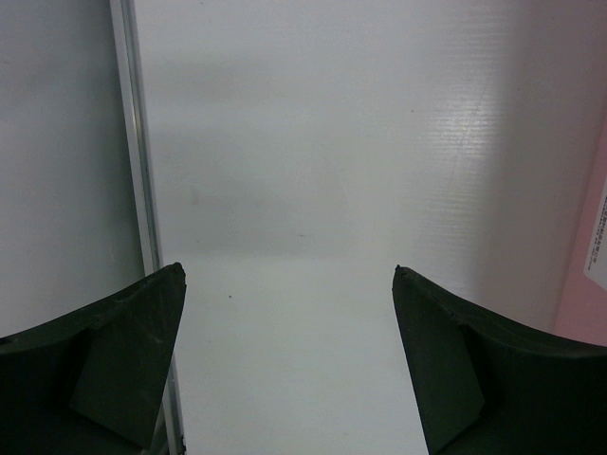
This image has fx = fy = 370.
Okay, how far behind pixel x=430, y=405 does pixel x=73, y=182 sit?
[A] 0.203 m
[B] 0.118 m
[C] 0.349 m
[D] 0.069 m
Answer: [A]
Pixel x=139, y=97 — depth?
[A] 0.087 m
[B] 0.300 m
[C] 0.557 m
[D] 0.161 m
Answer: [B]
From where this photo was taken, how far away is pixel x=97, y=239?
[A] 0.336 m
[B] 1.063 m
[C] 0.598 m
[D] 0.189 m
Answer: [A]
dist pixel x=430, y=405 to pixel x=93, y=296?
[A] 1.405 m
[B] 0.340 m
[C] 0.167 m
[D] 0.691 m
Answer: [B]
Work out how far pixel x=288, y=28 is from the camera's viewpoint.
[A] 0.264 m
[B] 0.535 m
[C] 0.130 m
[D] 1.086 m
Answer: [A]
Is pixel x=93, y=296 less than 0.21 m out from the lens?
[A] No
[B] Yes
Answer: [A]
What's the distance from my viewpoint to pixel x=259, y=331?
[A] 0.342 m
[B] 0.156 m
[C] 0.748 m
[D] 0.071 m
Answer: [A]
